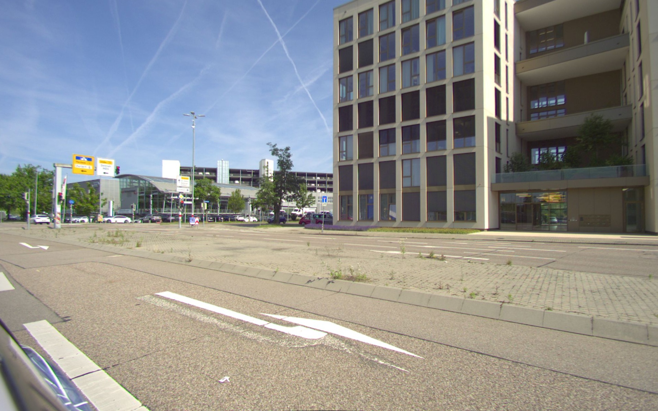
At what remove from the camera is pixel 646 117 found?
2770 centimetres

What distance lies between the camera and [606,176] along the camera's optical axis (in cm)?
2906

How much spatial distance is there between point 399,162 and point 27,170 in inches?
3317

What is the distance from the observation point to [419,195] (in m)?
35.7

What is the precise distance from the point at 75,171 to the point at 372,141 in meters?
30.0

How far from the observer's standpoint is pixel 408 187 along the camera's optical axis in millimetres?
36650

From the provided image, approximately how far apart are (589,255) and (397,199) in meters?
25.4

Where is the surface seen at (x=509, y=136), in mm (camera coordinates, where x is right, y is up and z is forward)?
(20915, 7474, 38568)

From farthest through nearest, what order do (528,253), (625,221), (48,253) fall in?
(625,221) > (48,253) > (528,253)

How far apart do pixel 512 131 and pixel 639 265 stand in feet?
113

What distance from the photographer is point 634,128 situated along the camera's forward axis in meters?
32.3

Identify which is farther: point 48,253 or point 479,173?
point 479,173

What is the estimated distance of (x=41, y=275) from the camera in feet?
26.7

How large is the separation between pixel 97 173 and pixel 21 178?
197 ft

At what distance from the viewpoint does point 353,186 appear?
40076 millimetres

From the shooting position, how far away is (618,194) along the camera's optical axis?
29549mm

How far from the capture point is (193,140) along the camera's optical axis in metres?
44.1

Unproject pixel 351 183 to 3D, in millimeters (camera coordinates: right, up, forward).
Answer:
(3279, 2419, 40508)

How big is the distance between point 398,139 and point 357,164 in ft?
18.2

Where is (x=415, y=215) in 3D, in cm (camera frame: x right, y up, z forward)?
(955, -114, 3582)

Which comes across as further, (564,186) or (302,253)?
(564,186)

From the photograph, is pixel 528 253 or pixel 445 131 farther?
pixel 445 131

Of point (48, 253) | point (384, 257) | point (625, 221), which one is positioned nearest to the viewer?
point (384, 257)
